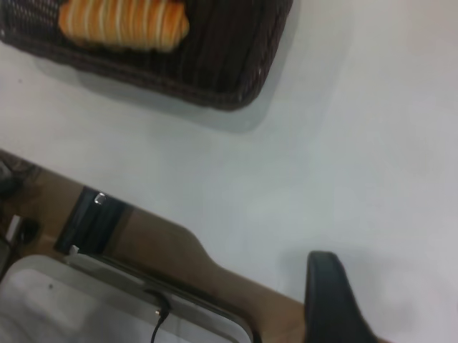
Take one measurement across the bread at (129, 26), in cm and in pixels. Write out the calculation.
Actual size ≈ 14.7 cm
Opposite edges: (59, 26), (188, 26)
Size in pixels = 188 − 59 = 129 px
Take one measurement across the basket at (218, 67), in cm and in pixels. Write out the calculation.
Actual size ≈ 24.3 cm
Opposite edges: (34, 55), (274, 55)
Size in pixels = 274 − 34 = 240 px
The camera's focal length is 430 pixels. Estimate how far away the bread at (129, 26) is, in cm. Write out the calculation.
Distance from the camera = focal length × actual size / size in pixels = 430 × 14.7 / 129 = 49.0 cm
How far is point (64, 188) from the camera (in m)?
1.520
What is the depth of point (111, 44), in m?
0.516
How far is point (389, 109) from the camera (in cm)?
49.7
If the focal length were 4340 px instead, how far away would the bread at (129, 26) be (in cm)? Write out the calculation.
Distance from the camera = focal length × actual size / size in pixels = 4340 × 14.7 / 129 = 494.6 cm
